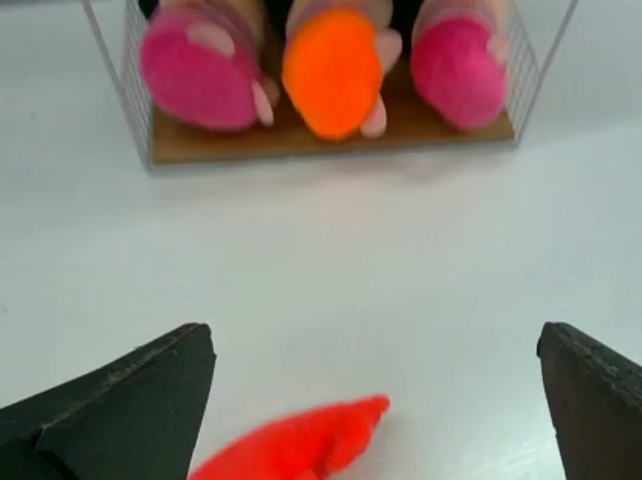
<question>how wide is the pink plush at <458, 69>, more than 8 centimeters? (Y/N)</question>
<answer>N</answer>
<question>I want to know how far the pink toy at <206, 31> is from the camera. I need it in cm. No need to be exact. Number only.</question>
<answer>38</answer>
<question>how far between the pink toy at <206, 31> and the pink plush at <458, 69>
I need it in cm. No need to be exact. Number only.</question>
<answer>16</answer>
